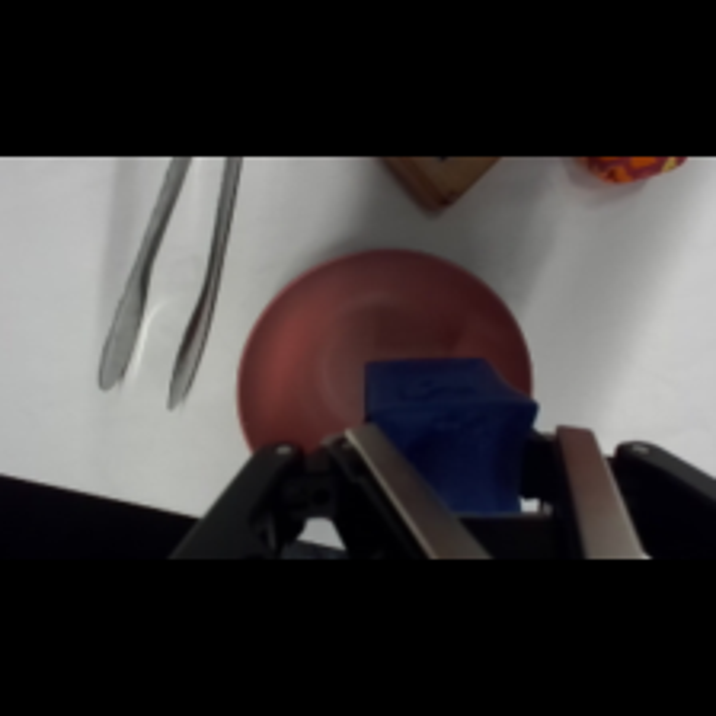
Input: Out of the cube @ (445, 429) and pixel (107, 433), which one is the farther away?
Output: pixel (107, 433)
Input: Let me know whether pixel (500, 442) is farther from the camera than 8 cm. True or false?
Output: True
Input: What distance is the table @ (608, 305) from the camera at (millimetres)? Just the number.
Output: 276
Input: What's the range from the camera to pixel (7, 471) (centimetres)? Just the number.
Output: 29.6
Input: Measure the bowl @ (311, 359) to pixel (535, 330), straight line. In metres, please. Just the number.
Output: 0.162
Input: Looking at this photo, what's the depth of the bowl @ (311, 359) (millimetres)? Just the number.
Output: 272
